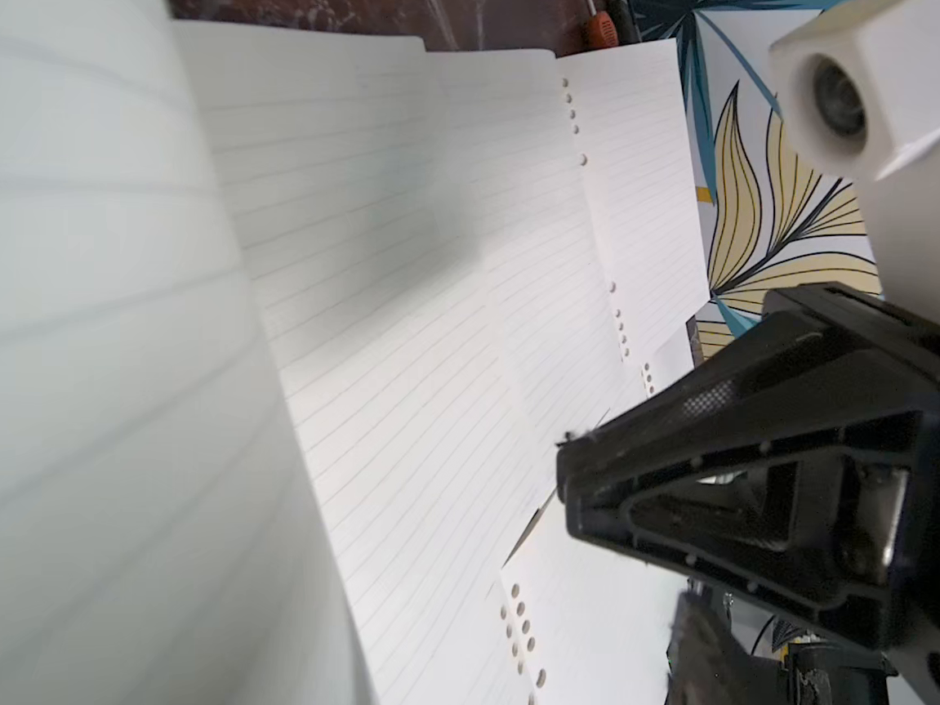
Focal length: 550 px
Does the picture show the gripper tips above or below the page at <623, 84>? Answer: below
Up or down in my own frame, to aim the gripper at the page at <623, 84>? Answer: up
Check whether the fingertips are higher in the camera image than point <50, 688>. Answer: yes
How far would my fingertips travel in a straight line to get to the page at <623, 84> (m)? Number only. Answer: 0.377
